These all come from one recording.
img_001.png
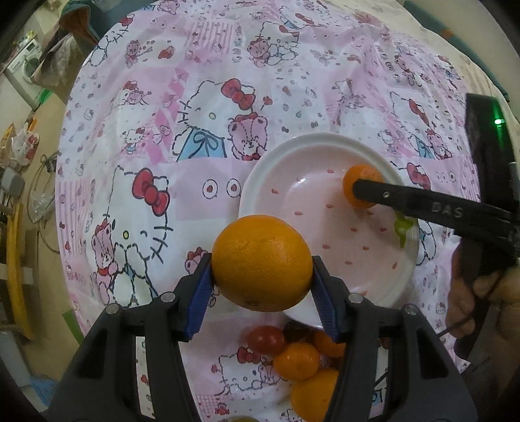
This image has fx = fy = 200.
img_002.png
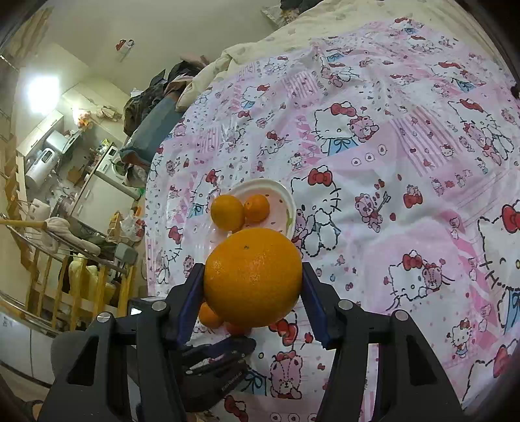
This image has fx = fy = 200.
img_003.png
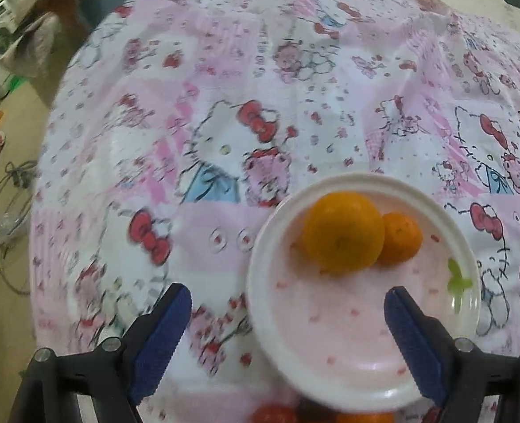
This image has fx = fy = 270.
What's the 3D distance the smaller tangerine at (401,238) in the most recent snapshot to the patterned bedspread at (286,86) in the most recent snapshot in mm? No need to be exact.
218
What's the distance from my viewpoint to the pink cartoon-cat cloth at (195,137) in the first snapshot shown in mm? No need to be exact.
193
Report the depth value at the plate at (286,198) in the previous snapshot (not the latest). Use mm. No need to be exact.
295
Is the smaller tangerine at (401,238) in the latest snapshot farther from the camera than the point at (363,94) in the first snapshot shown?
no
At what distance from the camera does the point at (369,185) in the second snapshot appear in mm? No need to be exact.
225
